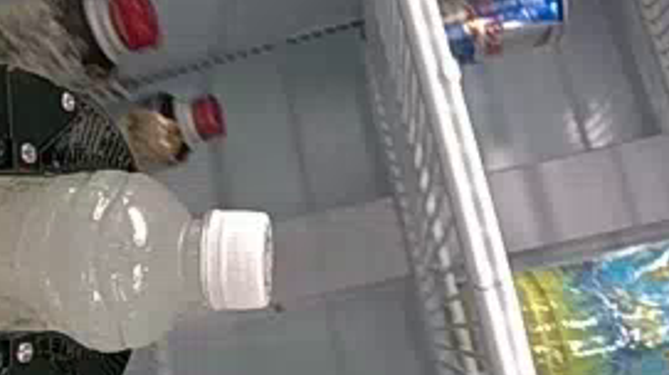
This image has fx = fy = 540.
### Quick check: width of the ridged cap near column 238, row 260 in centimeters? Format: JSON
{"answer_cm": 2.2}

